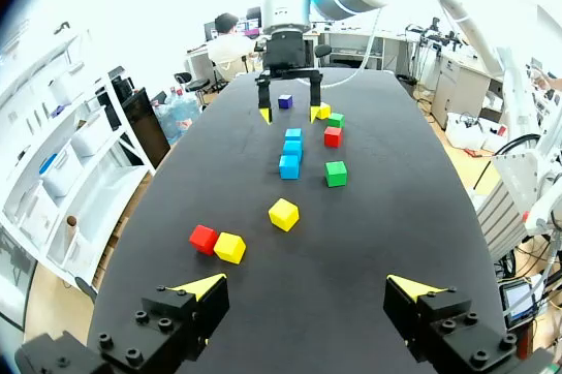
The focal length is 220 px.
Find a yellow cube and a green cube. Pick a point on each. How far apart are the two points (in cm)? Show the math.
Yellow cube: pixel (285, 215), depth ≈ 30.3 cm
Green cube: pixel (335, 168), depth ≈ 35.9 cm
Gap in the image plane ≈ 10.6 cm
Depth gap = 35.9 - 30.3 = 5.6 cm
Distance = sqrt(gap in the image plane^2 + depth gap^2) = sqrt(10.6^2 + 5.6^2) = 12.0 cm
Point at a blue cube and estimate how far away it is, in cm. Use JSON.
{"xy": [289, 165], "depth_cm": 36.9}
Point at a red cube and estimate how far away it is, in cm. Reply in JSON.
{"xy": [205, 238], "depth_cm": 28.4}
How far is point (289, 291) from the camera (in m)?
0.257
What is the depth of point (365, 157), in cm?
41.6
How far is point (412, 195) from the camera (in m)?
0.347
